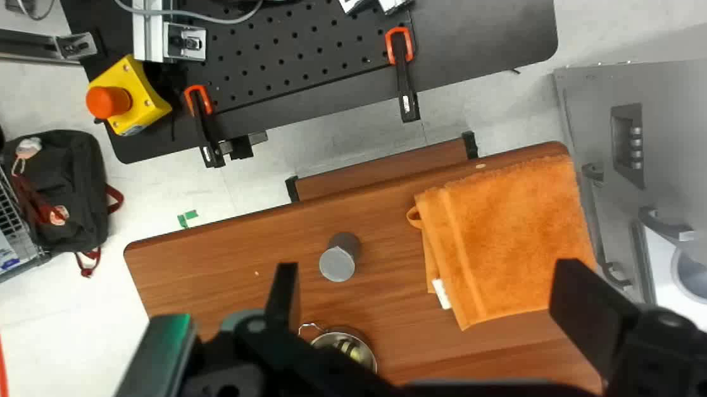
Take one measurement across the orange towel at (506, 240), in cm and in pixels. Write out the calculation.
Real span ≈ 18.5 cm
Edges: (426, 261), (584, 220)
Span in pixels = √((584 - 426)² + (261 - 220)²) = 163 px
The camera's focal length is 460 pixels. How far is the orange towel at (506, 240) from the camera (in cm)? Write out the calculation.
Distance = focal length · real span / span in pixels = 460 · 18.5 / 163 = 52.2 cm
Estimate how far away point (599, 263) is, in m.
1.093
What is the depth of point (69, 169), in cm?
135.3
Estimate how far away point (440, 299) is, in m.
0.585
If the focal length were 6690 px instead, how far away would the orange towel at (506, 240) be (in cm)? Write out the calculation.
Distance = focal length · real span / span in pixels = 6690 · 18.5 / 163 = 759.3 cm
